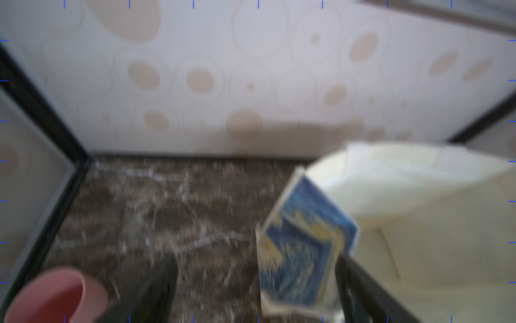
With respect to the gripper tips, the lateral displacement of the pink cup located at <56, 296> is 11.7 inches left.
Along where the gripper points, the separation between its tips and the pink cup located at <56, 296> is 3.6 inches.
